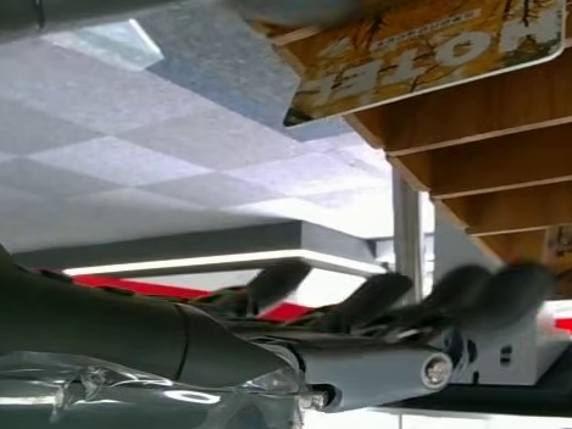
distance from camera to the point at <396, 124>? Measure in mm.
156 mm
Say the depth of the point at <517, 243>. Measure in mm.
176 mm
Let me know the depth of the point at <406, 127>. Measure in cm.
15.4 cm
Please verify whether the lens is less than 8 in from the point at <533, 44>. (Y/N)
Y
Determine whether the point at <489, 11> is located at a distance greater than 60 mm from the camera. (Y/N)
Y
